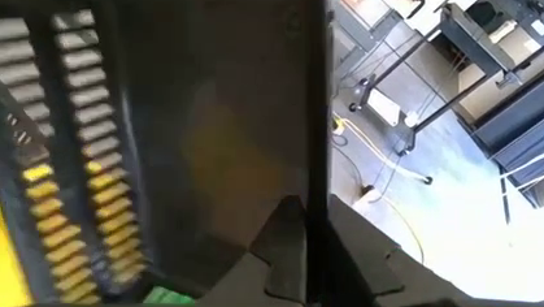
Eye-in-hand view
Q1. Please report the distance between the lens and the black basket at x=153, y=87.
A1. I'd say 0.14 m.

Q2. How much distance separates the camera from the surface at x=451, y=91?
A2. The depth is 4.68 m.

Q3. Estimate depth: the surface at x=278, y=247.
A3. It's 0.08 m away.

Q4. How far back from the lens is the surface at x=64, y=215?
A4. I'd estimate 0.13 m.

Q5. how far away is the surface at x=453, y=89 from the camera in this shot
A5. Roughly 4.79 m from the viewpoint.

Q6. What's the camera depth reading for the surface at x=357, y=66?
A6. Its depth is about 3.11 m.

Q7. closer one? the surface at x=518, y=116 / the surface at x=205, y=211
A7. Pretty sure it's the surface at x=205, y=211.

